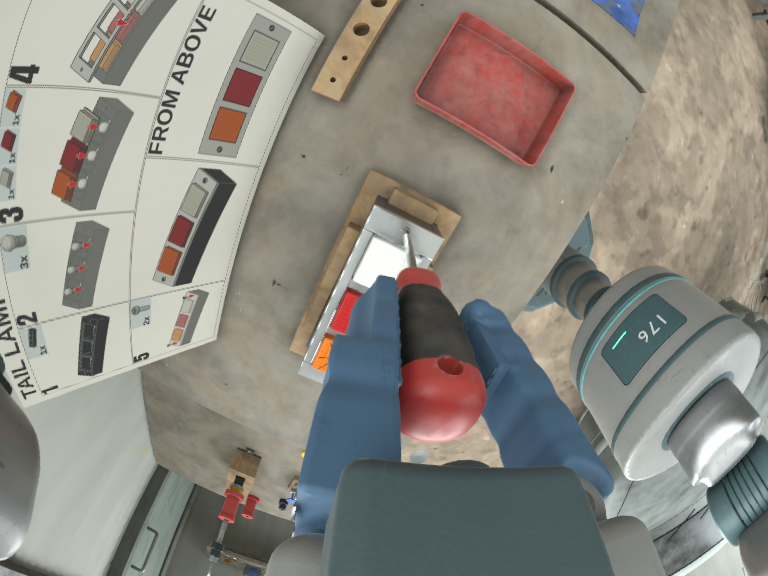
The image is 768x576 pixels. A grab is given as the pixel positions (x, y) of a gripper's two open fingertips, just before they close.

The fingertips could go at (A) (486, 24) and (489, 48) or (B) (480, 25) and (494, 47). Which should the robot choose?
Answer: A

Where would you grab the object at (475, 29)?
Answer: [[509, 69], [515, 34]]

